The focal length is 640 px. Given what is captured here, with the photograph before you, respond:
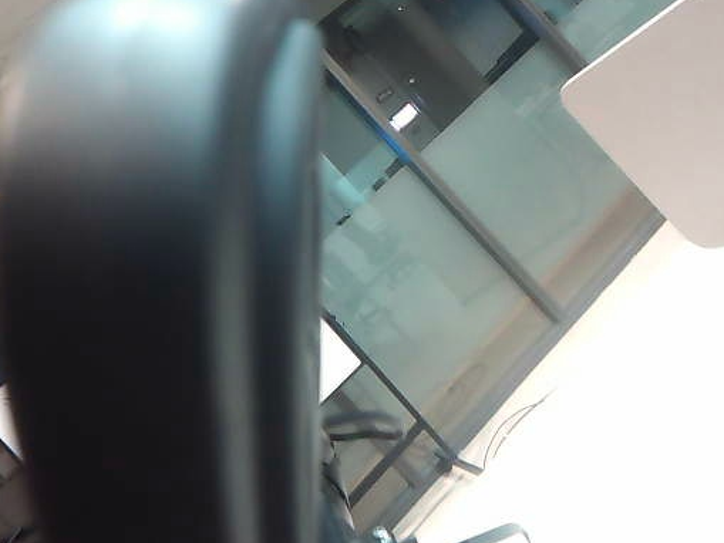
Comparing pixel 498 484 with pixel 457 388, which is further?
pixel 457 388

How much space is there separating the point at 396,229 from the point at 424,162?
31.8cm

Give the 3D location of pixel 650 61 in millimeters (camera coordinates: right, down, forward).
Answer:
(331, -242, 753)

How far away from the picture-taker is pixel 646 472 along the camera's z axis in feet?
2.306

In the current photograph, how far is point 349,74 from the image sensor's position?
282.4 cm

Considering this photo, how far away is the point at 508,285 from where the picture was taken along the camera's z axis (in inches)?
110.73

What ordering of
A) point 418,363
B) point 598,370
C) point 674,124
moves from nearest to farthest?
point 674,124, point 598,370, point 418,363

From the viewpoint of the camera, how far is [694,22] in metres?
0.678

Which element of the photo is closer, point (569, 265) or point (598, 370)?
point (598, 370)

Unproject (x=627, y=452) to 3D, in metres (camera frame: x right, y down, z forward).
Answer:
(0.301, 0.205, 0.755)

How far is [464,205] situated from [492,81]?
1.938 feet

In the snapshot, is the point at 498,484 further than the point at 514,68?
No

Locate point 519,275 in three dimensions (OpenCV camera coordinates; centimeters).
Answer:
(67.7, 1.4, 280.7)

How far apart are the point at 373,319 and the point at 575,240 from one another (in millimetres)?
961

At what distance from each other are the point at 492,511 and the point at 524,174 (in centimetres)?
220.8

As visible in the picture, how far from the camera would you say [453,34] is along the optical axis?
2.906m

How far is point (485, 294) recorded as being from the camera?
2.796 m

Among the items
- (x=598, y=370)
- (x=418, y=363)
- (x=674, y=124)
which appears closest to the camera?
(x=674, y=124)

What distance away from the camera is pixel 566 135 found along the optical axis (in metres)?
2.918

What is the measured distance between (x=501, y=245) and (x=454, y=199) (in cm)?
28.2

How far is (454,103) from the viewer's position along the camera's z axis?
2.875m

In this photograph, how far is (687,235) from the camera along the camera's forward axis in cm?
97.6

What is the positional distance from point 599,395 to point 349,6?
7.893 ft
